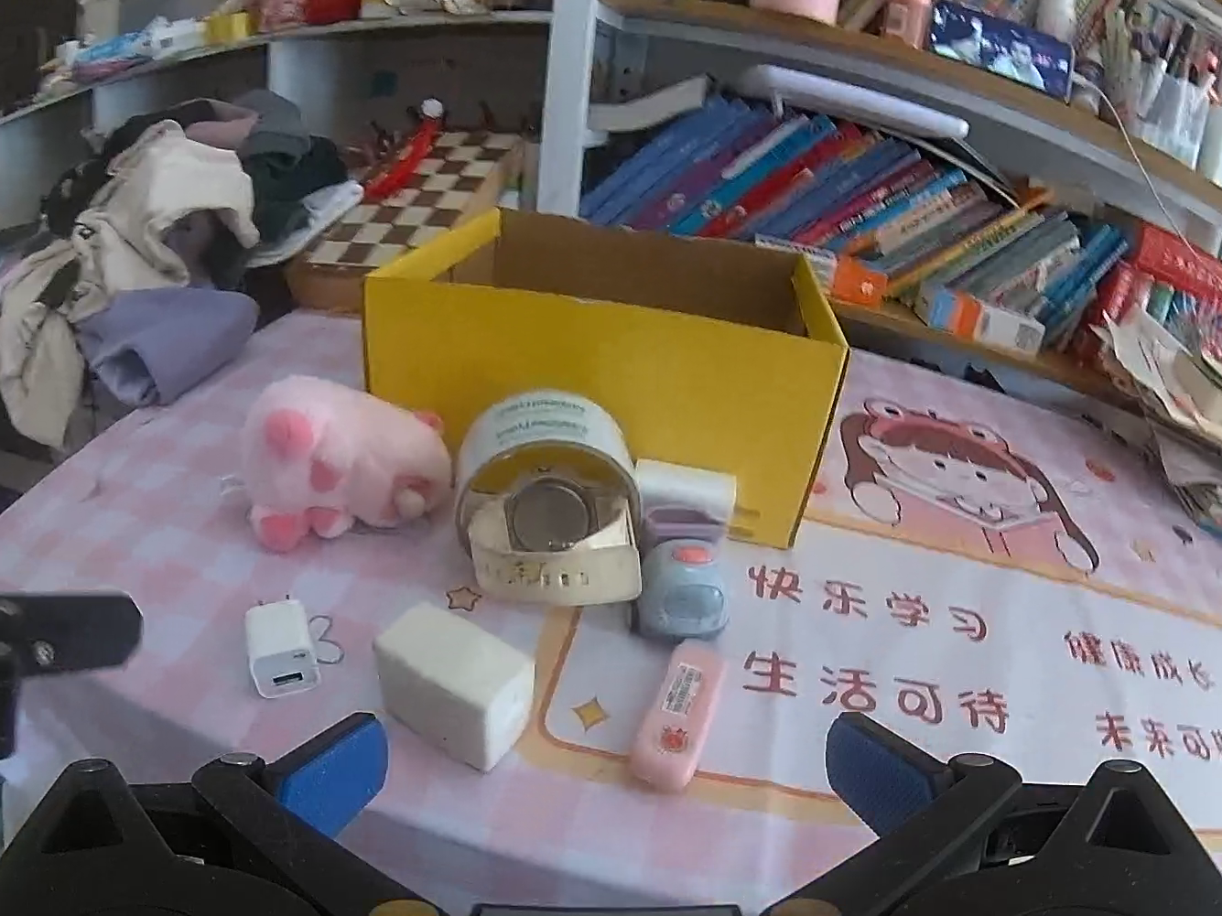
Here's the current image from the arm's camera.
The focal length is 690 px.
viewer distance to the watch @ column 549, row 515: 31.3 centimetres.
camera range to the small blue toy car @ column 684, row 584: 28.4 centimetres.
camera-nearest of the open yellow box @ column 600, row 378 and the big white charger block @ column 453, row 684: The big white charger block.
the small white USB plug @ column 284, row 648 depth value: 24.4 centimetres.
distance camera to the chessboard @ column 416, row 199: 60.4 centimetres.
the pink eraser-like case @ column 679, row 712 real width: 2.3 centimetres.
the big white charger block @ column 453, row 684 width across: 6.3 centimetres.
